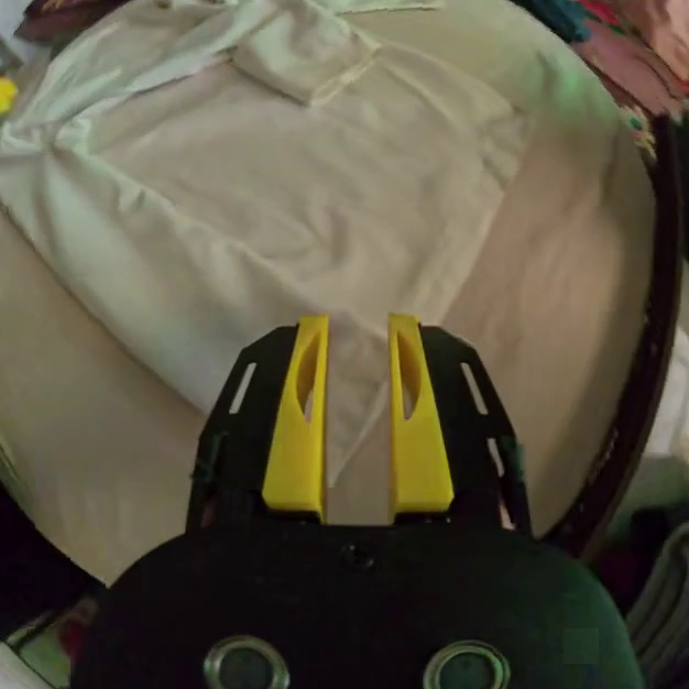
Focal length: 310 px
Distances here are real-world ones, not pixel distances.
Input: How far would I have to move to get from point (x=242, y=190) to point (x=554, y=304) in a straight line? Roughly is fine.
Output: ~253 mm.
Input: Can you tell how far point (x=242, y=190) is from the camera? Roughly is fine.
Output: ~205 mm.
Input: How far from the camera would you say point (x=119, y=491) is? Roughly is fine.
Output: ~190 mm.
